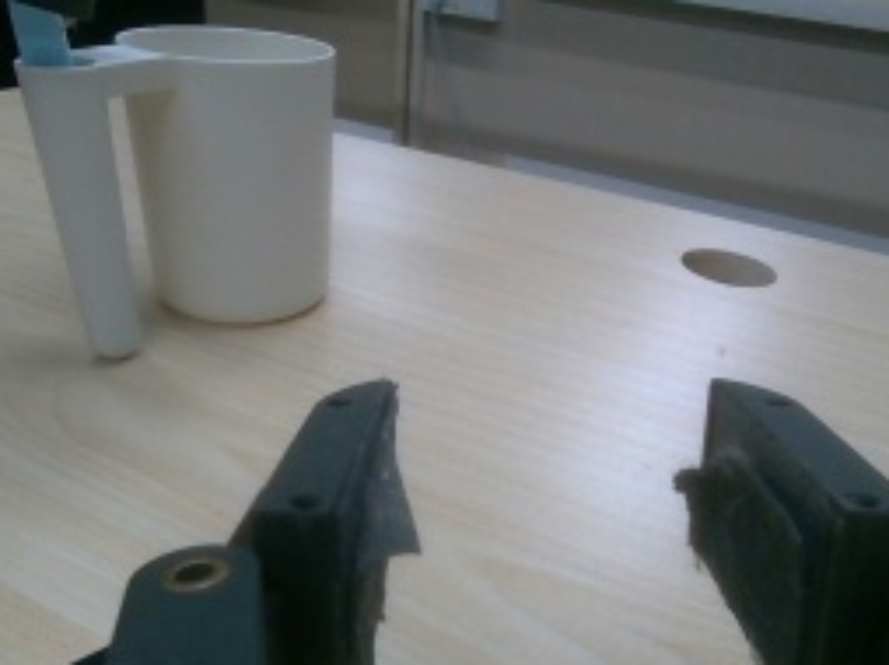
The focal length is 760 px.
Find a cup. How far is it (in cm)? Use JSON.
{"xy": [222, 89], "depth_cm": 24.3}
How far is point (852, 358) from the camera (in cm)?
32.4
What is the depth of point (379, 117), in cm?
172.5
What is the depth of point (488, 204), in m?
0.45
